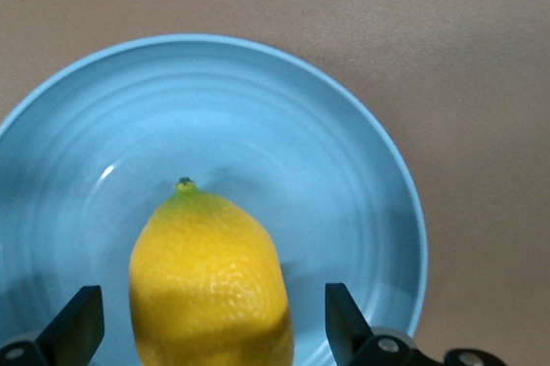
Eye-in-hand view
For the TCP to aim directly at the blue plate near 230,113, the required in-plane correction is 1 cm to the right and 8 cm up.
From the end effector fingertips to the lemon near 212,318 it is 5 cm.
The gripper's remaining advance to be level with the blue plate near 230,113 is 1 cm.
